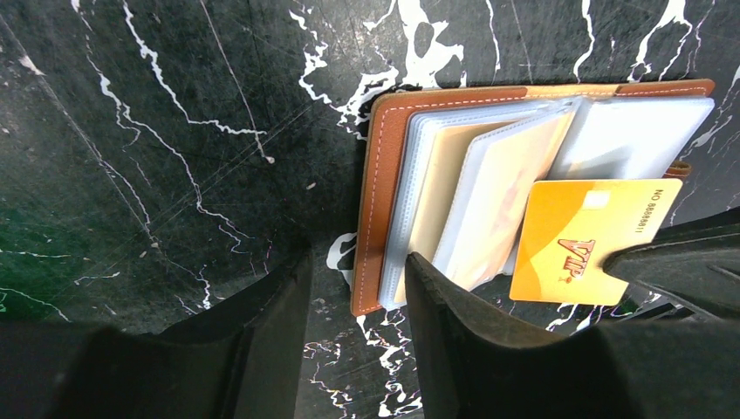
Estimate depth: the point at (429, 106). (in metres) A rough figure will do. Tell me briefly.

Around 0.12 m.

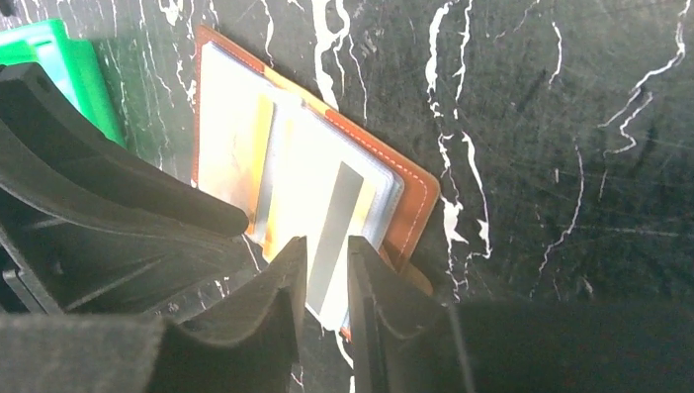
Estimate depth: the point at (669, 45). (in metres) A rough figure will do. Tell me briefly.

Around 0.10 m.

